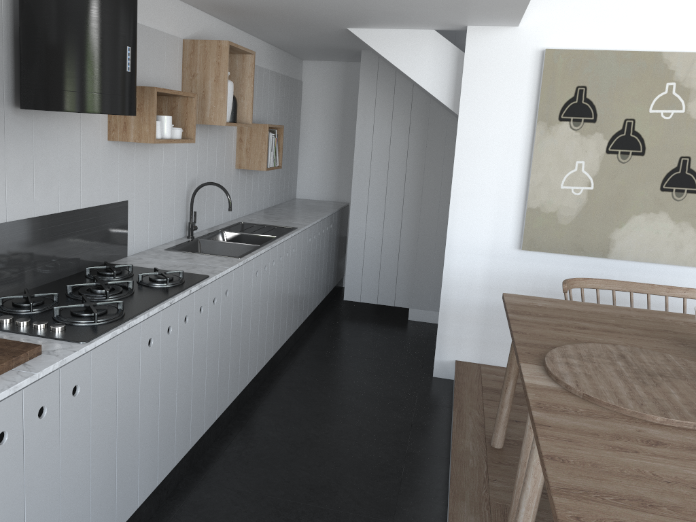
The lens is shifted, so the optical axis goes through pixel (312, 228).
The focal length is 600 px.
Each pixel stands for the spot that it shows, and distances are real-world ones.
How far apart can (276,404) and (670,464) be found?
95.7 inches

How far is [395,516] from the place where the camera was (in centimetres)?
256

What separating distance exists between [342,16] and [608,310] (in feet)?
7.33

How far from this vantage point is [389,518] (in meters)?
2.54

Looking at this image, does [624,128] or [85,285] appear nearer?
[85,285]

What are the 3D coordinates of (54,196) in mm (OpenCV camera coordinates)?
(-1094, -135, 2533)

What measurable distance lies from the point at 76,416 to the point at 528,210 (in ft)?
9.38

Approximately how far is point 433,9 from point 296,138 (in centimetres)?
290

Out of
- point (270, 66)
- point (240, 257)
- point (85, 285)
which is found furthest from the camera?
point (270, 66)

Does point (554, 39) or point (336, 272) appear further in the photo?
point (336, 272)

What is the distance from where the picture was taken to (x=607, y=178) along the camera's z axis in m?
3.58

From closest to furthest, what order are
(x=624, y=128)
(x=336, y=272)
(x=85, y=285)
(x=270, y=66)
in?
(x=85, y=285) < (x=624, y=128) < (x=270, y=66) < (x=336, y=272)

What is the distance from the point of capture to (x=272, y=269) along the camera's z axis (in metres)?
3.76

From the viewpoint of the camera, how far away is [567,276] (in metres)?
3.77

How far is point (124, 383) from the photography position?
2130 millimetres

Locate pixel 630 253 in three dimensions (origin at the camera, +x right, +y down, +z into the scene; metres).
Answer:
(1.91, 0.15, 3.61)

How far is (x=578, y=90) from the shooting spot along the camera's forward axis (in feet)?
11.7

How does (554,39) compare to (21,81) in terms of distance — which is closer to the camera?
(21,81)

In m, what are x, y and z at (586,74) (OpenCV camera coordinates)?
(1.60, -0.91, 3.53)

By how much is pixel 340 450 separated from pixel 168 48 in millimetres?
2358

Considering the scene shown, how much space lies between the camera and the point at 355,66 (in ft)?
19.5

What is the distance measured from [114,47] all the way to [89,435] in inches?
52.6

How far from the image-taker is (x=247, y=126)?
387cm
